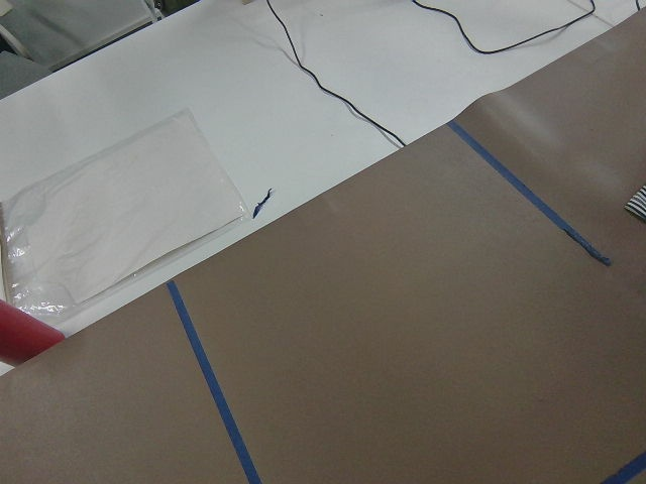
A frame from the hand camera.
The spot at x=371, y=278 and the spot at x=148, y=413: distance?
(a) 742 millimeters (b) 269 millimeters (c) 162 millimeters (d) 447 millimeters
b
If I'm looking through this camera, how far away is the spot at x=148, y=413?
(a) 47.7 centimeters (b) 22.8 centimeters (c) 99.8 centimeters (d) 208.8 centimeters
a
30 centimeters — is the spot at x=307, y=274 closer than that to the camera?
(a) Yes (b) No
b
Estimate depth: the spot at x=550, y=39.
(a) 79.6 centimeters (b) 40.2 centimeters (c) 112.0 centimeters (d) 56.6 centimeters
a
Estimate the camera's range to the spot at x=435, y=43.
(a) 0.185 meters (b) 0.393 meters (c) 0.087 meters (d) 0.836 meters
d
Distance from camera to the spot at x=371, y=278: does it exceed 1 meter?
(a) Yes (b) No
b
